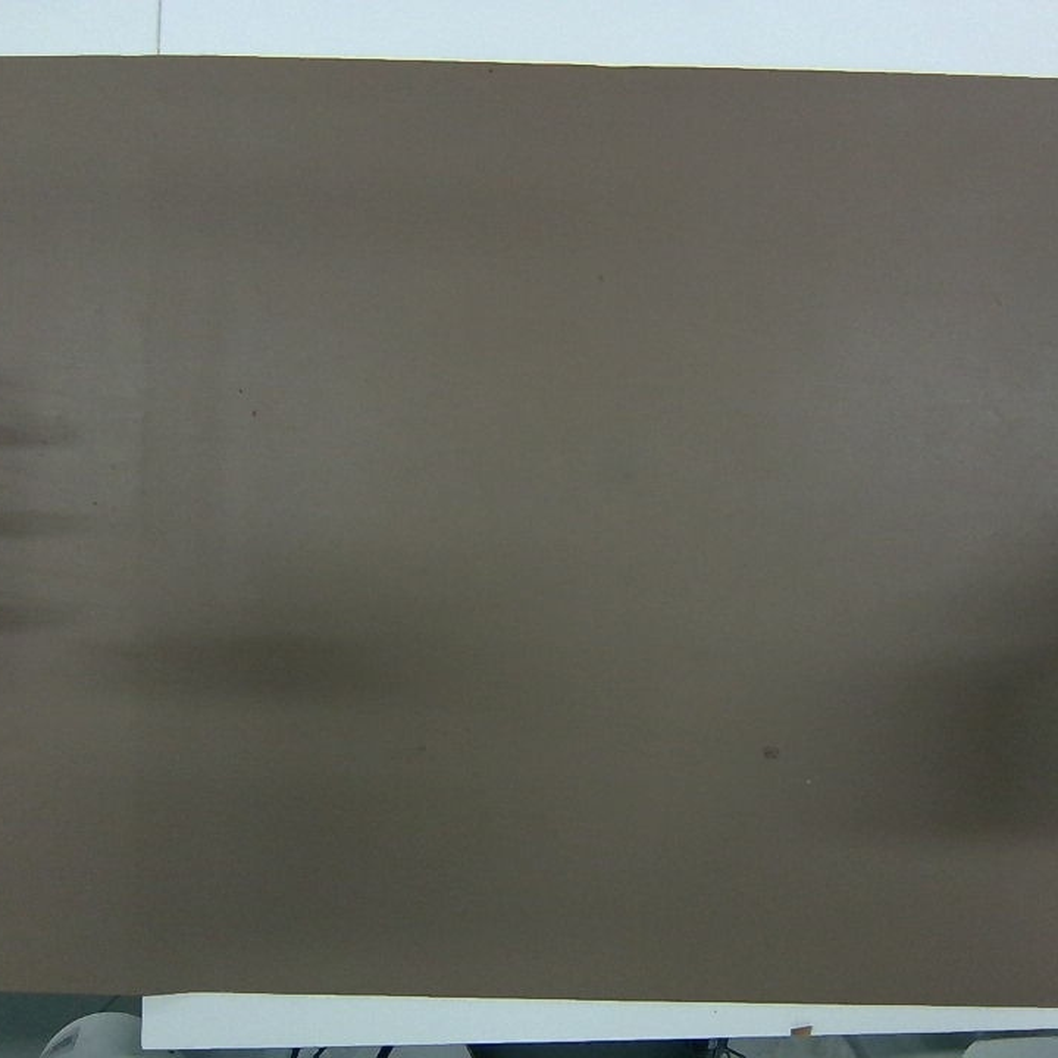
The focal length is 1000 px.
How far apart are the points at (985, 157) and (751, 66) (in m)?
0.221
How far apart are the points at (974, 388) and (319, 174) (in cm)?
60.2
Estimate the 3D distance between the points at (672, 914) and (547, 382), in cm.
45.7
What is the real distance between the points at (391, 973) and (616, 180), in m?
0.698
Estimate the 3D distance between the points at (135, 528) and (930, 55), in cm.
80.5
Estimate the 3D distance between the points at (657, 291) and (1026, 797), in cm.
53.1
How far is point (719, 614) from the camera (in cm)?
84.7
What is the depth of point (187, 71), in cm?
88.0
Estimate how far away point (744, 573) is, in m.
0.848
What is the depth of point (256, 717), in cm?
83.9
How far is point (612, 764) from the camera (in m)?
0.839
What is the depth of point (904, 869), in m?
0.830
